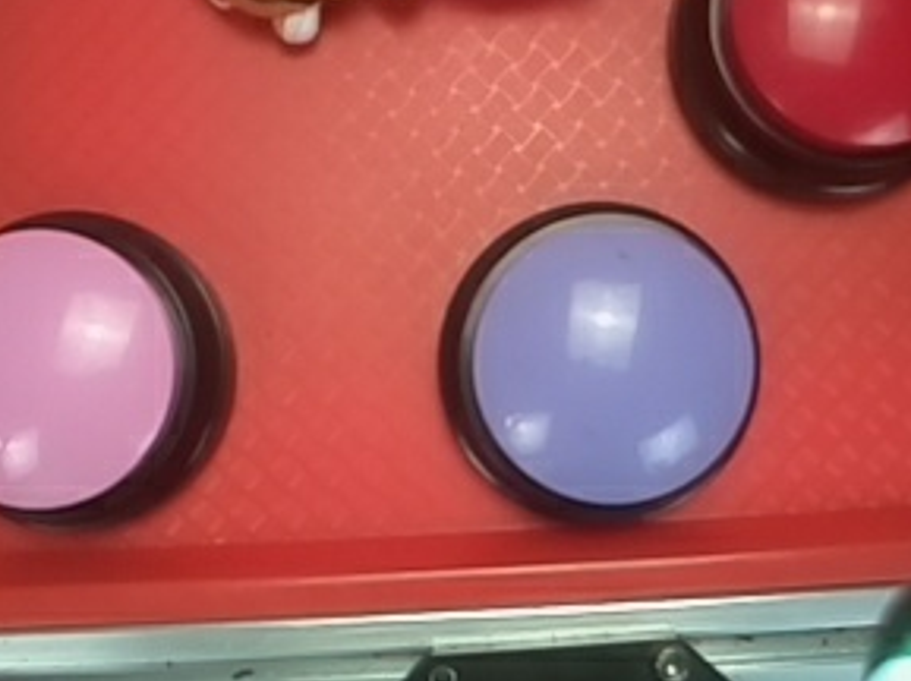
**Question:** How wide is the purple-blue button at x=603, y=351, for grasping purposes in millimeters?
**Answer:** 76 mm

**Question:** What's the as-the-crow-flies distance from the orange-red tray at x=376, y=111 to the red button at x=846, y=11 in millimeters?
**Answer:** 128 mm

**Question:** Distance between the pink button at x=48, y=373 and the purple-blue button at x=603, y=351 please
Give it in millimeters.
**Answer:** 134 mm

